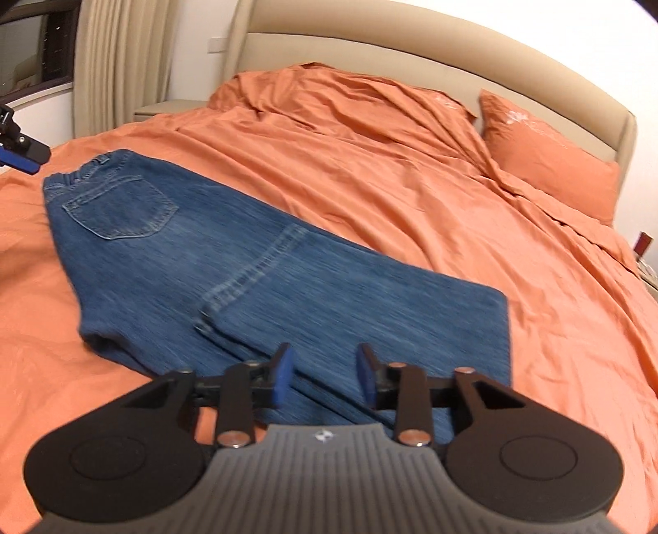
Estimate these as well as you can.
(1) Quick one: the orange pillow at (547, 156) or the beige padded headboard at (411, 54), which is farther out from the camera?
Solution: The beige padded headboard.
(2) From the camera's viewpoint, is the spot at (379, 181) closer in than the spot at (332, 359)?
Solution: No.
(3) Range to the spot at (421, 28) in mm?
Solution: 870 millimeters.
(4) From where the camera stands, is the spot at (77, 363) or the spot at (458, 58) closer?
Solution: The spot at (77, 363).
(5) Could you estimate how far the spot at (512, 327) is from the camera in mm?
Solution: 313 millimeters.
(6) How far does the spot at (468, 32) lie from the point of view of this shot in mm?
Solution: 818 millimeters.
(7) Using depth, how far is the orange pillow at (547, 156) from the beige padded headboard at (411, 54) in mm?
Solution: 655 millimeters.
